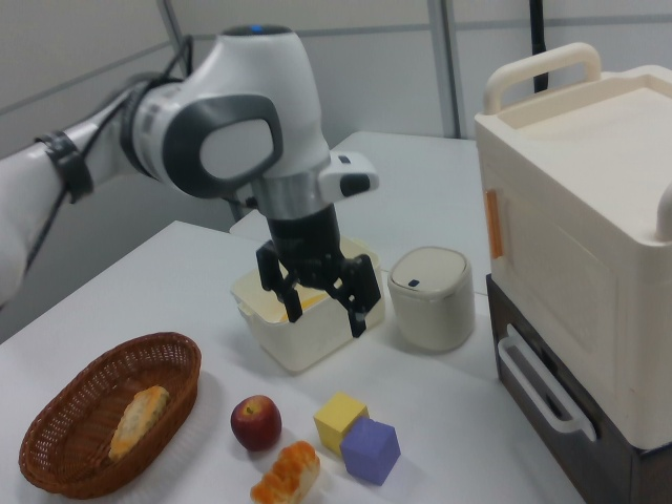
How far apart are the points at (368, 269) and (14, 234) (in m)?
0.343
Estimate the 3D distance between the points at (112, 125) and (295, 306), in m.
0.301
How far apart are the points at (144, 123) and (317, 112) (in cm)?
16.1
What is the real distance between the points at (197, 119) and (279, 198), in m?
0.128
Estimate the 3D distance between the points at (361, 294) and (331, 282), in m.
0.038
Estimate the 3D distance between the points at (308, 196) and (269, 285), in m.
0.168
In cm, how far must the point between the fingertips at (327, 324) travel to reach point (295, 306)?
4.7
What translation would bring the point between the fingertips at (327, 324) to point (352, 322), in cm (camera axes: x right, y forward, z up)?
2.9, -4.3, 0.7
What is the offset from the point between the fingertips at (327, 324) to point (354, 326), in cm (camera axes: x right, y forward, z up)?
3.1, -4.2, 0.4
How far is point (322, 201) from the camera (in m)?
0.644
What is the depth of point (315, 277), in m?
0.699
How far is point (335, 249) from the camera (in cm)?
68.5
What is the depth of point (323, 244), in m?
0.671
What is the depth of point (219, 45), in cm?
57.1
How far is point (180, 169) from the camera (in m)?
0.543
